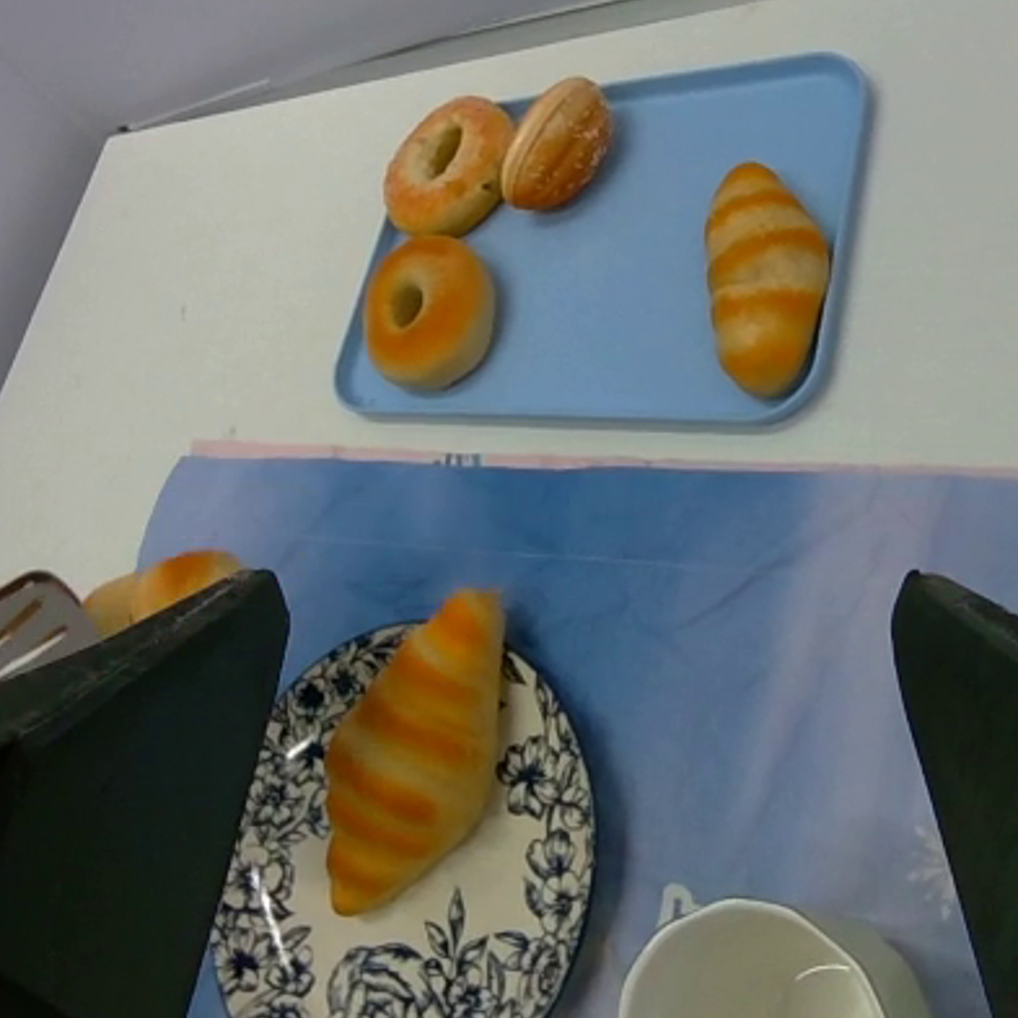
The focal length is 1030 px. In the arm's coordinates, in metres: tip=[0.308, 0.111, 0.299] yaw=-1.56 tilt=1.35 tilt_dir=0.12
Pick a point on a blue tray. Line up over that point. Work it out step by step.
Blue tray: pixel (604, 312)
Where the gripper would land: (938, 818)
Gap right in the picture ≈ -0.138 m
Gap up in the picture ≈ 0.272 m
Picture right, in the arm's axes = (cos(yaw), sin(yaw)) = (cos(-1.56), sin(-1.56)) = (0.011, -1.000)
Picture up, in the arm's axes = (-sin(yaw), cos(yaw)) = (1.000, 0.011)
Move = gap right · picture right + gap up · picture up = -0.138 · (0.011, -1.000) + 0.272 · (1.000, 0.011) = (0.270, 0.141) m
Target = tip + move = (0.308, 0.111) + (0.270, 0.141) = (0.578, 0.252) m
Distance to move = √(0.270² + 0.141²) = 0.305 m
Lined up before the move (within 0.02 m)? 0.305 ≥ 0.02, so no
